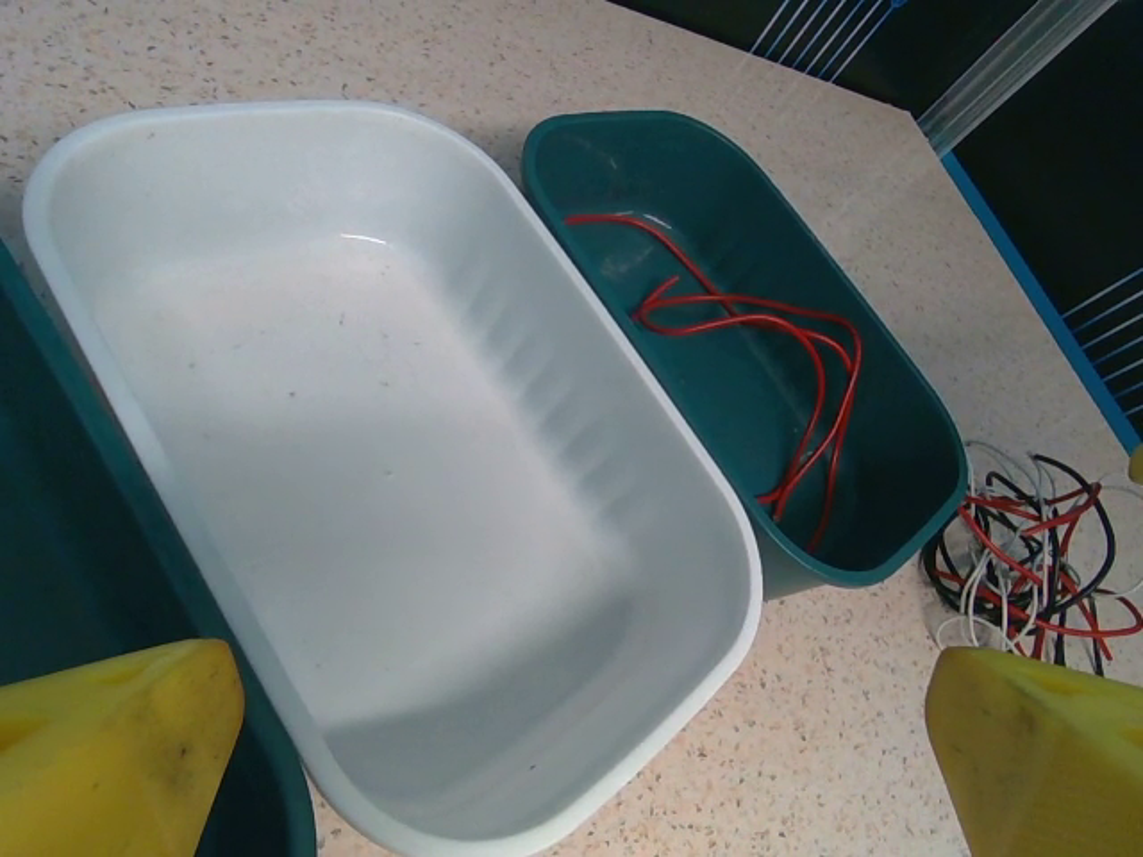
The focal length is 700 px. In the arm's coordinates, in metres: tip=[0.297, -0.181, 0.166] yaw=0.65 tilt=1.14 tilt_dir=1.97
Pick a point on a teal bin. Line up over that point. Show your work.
Teal bin: pixel (740, 382)
Where the gripper would land: (339, 796)
Offset right in the image: about 0.174 m
Offset up in the image: about 0.213 m
Image right, in the arm's axes = (cos(yaw), sin(yaw)) = (cos(0.65), sin(0.65)) = (0.796, 0.605)
Image up, in the arm's axes = (-sin(yaw), cos(yaw)) = (-0.605, 0.796)
Move = offset right * image right + offset up * image up = 0.174 * (0.796, 0.605) + 0.213 * (-0.605, 0.796) = (0.010, 0.275) m
Target = tip + move = (0.297, -0.181) + (0.010, 0.275) = (0.307, 0.094) m
Distance to move = sqrt(0.010^2 + 0.275^2) = 0.275 m
Lined up to begin with (within 0.02 m)? 0.275 >= 0.02, so no
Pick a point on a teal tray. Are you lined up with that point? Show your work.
Teal tray: pixel (100, 581)
Where the gripper would land: (339, 796)
Offset right in the image: about -0.078 m
Offset up in the image: about 0.049 m
Image right, in the arm's axes = (cos(yaw), sin(yaw)) = (cos(0.65), sin(0.65)) = (0.796, 0.605)
Image up, in the arm's axes = (-sin(yaw), cos(yaw)) = (-0.605, 0.796)
Move = offset right * image right + offset up * image up = -0.078 * (0.796, 0.605) + 0.049 * (-0.605, 0.796) = (-0.092, -0.008) m
Target = tip + move = (0.297, -0.181) + (-0.092, -0.008) = (0.205, -0.189) m
Distance to move = sqrt((-0.092)^2 + (-0.008)^2) = 0.092 m
Lined up (within 0.02 m)? 0.092 >= 0.02, so no
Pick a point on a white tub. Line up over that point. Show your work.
White tub: pixel (474, 552)
Where the gripper would land: (339, 796)
Offset right in the image: about 0.034 m
Offset up in the image: about 0.085 m
Image right, in the arm's axes = (cos(yaw), sin(yaw)) = (cos(0.65), sin(0.65)) = (0.796, 0.605)
Image up, in the arm's axes = (-sin(yaw), cos(yaw)) = (-0.605, 0.796)
Move = offset right * image right + offset up * image up = 0.034 * (0.796, 0.605) + 0.085 * (-0.605, 0.796) = (-0.024, 0.088) m
Target = tip + move = (0.297, -0.181) + (-0.024, 0.088) = (0.273, -0.093) m
Distance to move = sqrt((-0.024)^2 + 0.088^2) = 0.091 m
Lined up to begin with (within 0.02 m)? 0.091 >= 0.02, so no
